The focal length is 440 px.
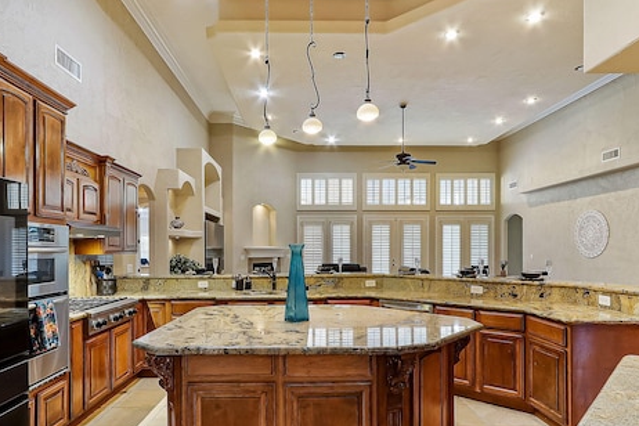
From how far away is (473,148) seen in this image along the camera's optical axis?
1104cm

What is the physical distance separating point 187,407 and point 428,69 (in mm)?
5249

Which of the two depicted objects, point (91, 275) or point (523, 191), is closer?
point (91, 275)

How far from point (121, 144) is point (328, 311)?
11.1ft

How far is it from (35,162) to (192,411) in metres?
1.84

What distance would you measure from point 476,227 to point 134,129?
835 centimetres

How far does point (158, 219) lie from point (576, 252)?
6.71 meters

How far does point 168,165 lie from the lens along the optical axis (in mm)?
6756

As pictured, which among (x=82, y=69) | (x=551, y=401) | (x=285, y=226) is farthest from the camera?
(x=285, y=226)

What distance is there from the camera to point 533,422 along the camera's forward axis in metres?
3.54

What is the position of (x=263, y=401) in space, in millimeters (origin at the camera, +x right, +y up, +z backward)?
(-303, -1021, -2305)

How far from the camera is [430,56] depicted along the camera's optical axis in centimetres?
564

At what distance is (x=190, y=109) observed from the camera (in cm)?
809

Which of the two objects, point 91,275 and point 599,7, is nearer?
point 599,7

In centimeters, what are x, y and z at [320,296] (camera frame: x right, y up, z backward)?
(1, -101, -522)

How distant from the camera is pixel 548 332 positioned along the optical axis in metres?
3.44

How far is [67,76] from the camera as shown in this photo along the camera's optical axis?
406 centimetres

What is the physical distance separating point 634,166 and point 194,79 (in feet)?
22.5

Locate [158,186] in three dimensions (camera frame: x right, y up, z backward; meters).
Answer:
(-2.27, 0.37, -6.16)

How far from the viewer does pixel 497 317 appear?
12.7 ft

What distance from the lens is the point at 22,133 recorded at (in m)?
2.64

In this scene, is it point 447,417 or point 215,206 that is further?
point 215,206

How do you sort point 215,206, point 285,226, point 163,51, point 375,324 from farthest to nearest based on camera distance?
point 285,226
point 215,206
point 163,51
point 375,324
